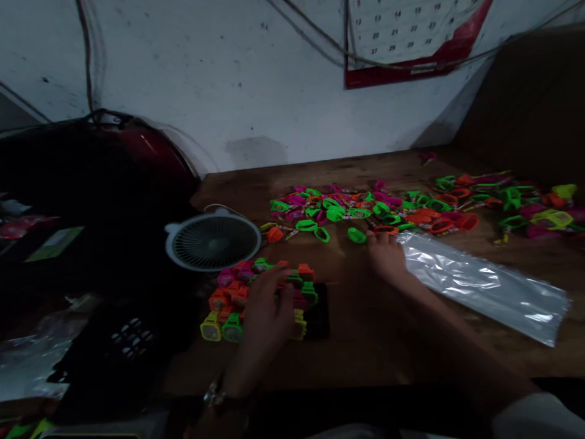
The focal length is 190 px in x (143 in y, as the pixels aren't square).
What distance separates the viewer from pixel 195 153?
0.860m

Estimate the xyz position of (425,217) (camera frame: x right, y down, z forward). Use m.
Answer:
(0.339, -0.008, 0.469)

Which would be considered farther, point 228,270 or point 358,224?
point 358,224

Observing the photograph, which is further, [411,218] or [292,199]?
[292,199]

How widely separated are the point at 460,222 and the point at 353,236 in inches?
10.28

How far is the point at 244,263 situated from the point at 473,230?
551mm

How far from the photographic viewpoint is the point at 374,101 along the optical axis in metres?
0.671

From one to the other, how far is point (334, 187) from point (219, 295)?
0.533m

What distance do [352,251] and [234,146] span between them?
2.405 ft

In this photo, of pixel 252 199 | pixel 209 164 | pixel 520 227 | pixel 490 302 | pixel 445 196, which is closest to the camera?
pixel 490 302

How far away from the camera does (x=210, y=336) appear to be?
297 mm

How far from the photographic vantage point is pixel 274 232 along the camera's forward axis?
514 mm

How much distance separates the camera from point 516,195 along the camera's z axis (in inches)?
18.12

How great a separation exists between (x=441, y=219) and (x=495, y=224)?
0.135 metres

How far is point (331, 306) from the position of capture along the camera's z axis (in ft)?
1.212

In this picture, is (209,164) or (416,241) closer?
(416,241)

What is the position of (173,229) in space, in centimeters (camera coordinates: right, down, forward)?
(-23.0, 2.6, 39.1)

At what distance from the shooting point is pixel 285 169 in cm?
86.4

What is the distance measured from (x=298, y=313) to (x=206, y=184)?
0.821 m

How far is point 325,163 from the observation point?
85.6 cm

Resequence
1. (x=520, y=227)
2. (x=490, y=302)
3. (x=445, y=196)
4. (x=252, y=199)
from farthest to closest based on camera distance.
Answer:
1. (x=252, y=199)
2. (x=445, y=196)
3. (x=520, y=227)
4. (x=490, y=302)

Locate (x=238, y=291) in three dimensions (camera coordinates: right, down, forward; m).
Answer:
(-0.087, 0.158, 0.321)

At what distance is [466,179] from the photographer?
562 mm
